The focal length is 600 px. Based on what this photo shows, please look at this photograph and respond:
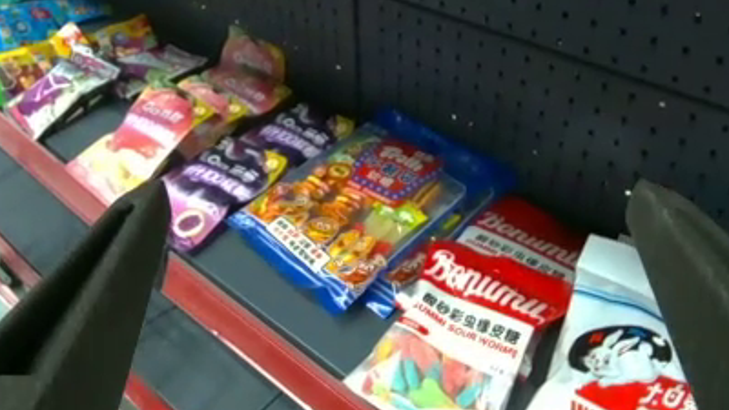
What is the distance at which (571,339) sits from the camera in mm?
461

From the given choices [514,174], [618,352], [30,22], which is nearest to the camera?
[618,352]

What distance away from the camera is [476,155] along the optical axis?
633mm

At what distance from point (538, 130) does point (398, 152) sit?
143 mm

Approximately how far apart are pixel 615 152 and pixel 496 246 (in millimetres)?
136

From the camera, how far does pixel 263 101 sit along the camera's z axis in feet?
2.514

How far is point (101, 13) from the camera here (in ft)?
3.228

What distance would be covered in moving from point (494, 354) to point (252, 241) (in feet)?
0.830

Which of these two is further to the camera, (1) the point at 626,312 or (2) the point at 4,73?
(2) the point at 4,73

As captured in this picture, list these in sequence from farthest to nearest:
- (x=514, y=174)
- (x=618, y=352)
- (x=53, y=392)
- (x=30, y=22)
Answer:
(x=30, y=22) > (x=514, y=174) > (x=618, y=352) > (x=53, y=392)

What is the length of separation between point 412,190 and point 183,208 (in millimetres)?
233

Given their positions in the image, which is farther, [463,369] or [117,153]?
[117,153]

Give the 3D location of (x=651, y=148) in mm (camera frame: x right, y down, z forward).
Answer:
(249, -48, 528)

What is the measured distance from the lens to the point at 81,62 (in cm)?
81.0

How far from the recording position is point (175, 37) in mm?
944

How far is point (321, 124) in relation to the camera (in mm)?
719

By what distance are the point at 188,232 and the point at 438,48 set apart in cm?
31.2

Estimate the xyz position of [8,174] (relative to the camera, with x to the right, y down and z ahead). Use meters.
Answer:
(-0.768, -0.066, 1.278)

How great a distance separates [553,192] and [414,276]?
18.3cm

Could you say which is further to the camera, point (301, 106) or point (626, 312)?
point (301, 106)

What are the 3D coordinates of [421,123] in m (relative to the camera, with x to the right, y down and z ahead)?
(0.066, -0.093, 0.695)

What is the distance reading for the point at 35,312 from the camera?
8.6 cm

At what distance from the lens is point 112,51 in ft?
2.910
